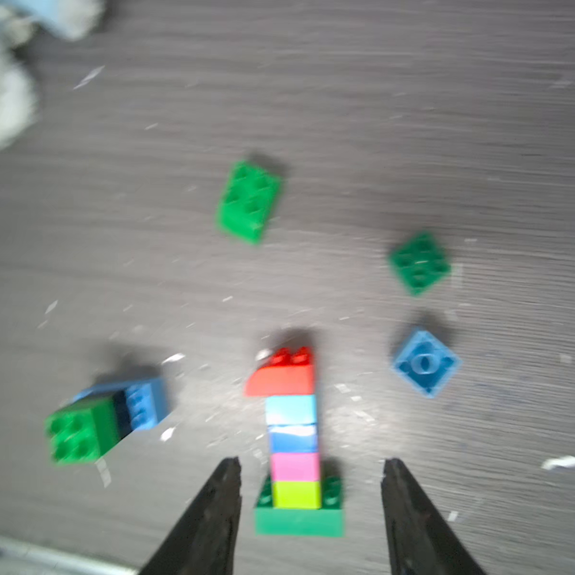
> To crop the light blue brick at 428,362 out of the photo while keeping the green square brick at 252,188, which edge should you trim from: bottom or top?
Bottom
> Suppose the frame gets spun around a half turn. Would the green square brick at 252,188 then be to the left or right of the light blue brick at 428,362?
Right
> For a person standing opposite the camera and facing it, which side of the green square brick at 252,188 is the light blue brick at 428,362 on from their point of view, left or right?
Left
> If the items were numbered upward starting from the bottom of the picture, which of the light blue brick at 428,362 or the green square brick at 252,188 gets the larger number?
The green square brick
